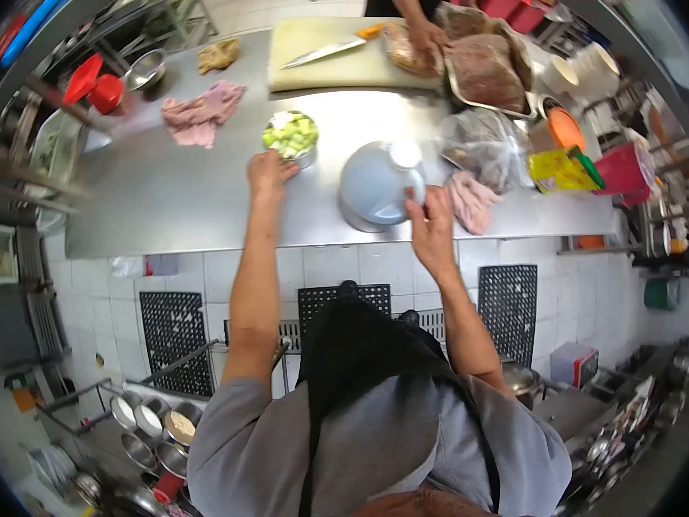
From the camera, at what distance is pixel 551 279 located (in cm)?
139.6

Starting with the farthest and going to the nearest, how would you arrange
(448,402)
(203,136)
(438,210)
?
(203,136) > (438,210) > (448,402)

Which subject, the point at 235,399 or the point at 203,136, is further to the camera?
the point at 203,136

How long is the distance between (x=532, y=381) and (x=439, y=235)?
809mm

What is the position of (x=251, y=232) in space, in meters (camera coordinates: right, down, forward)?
(-0.157, -0.043, 0.431)

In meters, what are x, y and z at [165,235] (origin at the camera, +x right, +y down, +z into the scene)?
(-0.715, -0.086, 0.883)

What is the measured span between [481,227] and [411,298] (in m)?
0.893

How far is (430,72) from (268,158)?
1.470 feet

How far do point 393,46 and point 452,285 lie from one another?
59.9cm

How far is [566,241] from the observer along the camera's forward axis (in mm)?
1432

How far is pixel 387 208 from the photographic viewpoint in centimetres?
41.8

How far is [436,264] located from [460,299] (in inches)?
2.88

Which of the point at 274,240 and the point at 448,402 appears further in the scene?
the point at 274,240

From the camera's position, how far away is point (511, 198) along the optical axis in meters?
0.575

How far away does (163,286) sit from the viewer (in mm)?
1310

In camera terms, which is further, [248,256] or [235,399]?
[248,256]

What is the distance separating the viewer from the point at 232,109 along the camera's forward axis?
56.9 cm

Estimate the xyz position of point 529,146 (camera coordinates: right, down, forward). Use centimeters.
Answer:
(49.7, -29.1, 53.4)

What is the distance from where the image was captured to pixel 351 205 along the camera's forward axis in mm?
435

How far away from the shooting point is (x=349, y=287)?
1.319 metres

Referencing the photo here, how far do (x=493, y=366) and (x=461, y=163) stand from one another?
17.36 inches

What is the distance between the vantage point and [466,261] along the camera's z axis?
1.407 m

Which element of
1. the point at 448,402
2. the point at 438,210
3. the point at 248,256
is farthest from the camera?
the point at 248,256
